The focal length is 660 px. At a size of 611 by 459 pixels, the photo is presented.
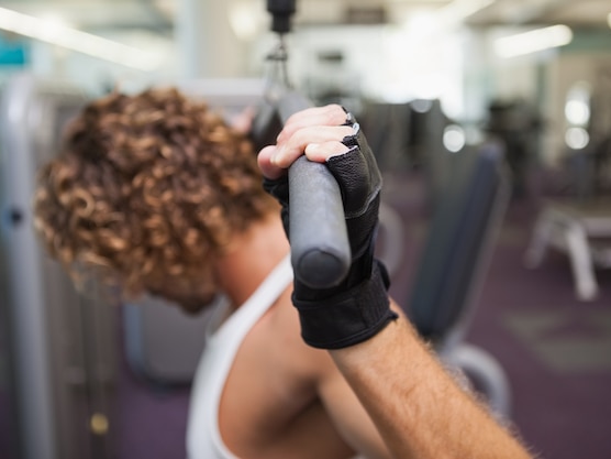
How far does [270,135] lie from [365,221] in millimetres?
493

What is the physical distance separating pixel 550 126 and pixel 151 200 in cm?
1086

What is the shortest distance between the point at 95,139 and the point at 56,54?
15.1 m

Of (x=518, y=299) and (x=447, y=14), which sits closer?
(x=518, y=299)

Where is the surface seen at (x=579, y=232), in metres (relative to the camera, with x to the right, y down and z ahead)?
(1.83, 0.02, 4.43)

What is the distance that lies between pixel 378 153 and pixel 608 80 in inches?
333

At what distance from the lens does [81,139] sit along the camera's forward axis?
1.05 m

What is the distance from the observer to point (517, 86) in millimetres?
13489

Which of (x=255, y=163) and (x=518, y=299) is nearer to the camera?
(x=255, y=163)

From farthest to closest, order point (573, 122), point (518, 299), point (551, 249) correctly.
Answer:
point (573, 122), point (551, 249), point (518, 299)

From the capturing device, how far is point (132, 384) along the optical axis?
3.02m

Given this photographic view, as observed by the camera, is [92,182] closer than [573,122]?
Yes

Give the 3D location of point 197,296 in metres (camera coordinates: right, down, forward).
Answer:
(-0.20, 0.12, 1.22)

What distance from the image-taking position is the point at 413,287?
79.7 inches

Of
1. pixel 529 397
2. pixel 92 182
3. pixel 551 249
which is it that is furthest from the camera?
pixel 551 249

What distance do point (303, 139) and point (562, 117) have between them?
1273 cm

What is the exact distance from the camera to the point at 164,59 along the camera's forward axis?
757 inches

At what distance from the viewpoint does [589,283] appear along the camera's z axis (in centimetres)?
432

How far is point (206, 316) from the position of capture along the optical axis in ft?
9.06

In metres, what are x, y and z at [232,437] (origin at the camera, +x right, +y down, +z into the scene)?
(-0.09, 0.26, 0.83)

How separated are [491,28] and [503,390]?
13.9 m

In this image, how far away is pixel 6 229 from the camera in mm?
1378

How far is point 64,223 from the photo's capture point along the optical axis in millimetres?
1052
